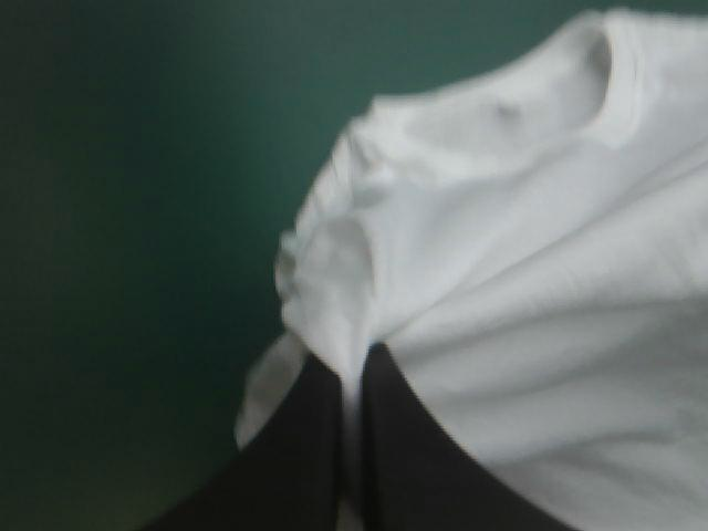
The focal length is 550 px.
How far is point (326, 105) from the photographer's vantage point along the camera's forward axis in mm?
398

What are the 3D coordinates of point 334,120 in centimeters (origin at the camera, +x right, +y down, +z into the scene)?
(-1.1, -8.6, 39.6)

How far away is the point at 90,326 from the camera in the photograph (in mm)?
368

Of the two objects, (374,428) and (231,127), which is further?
(231,127)

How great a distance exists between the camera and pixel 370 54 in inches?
15.97

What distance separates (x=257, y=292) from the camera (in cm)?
36.9

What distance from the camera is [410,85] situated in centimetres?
40.0

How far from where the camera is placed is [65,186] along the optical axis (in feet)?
1.28

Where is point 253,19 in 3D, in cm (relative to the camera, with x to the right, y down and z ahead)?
(-7.2, -16.5, 41.4)

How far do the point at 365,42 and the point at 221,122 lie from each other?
0.12 metres

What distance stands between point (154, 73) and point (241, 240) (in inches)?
5.67

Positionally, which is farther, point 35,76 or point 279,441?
point 35,76

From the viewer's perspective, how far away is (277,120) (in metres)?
0.40

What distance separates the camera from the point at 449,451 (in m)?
0.08

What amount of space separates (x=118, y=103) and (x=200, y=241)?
0.12 m

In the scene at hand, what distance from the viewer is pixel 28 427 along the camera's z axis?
35.4 centimetres

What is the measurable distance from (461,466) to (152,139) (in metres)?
0.37

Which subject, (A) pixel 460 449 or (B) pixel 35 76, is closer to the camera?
(A) pixel 460 449

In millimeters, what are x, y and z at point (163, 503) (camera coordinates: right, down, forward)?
(-114, 163, 339)

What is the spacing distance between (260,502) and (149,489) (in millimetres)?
326

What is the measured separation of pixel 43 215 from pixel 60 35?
13.8 centimetres
